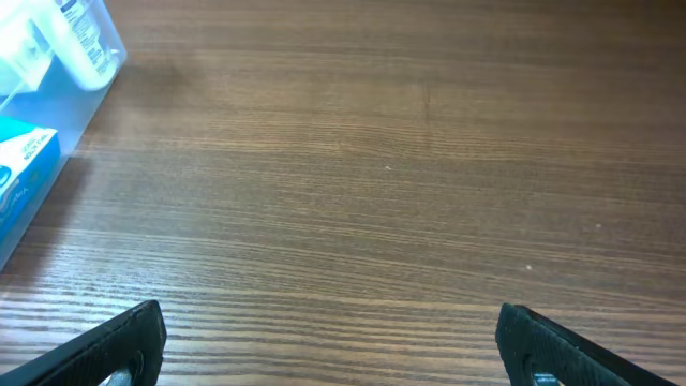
**Depth estimate for the spot at 340,112, please. No need to be exact. Tell me briefly.**
32 cm or so.

**Depth estimate for the spot at 549,232, please. No need to be exact. Tell me briefly.**
24 cm or so.

**Depth estimate for the spot at 78,346, please. No need to be exact. Tell me briefly.**
7 cm or so.

